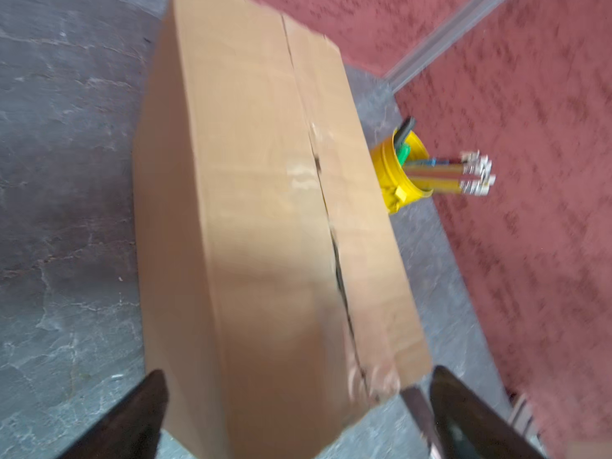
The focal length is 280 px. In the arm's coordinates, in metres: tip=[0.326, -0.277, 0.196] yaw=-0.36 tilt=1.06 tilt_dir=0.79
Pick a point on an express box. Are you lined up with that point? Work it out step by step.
Express box: pixel (269, 213)
Where the gripper would land, going straight down: (271, 384)
Error right in the image ≈ -0.005 m
Error up in the image ≈ 0.065 m
Image right, in the arm's axes = (cos(yaw), sin(yaw)) = (cos(-0.36), sin(-0.36)) = (0.936, -0.352)
Image up, in the arm's axes = (-sin(yaw), cos(yaw)) = (0.352, 0.936)
Move = error right × image right + error up × image up = -0.005 × (0.936, -0.352) + 0.065 × (0.352, 0.936) = (0.018, 0.063) m
Goal = tip + move = (0.326, -0.277) + (0.018, 0.063) = (0.344, -0.214) m
Length of the move = √(0.018² + 0.063²) = 0.066 m
Lined up (within 0.02 m)? 0.066 ≥ 0.02, so no
